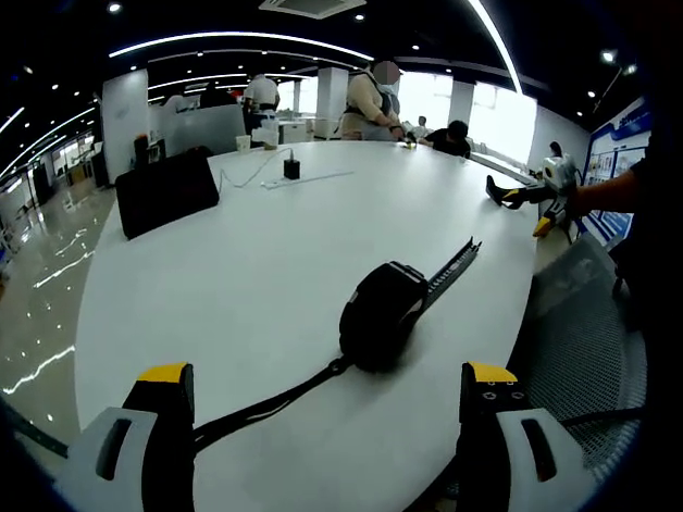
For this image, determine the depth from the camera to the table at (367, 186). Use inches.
~24 in
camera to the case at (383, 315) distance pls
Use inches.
~6 in
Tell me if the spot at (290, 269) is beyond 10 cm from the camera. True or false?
true
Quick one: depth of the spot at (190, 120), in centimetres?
~82 cm
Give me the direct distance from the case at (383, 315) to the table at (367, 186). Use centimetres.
~50 cm
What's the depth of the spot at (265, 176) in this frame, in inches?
~24 in
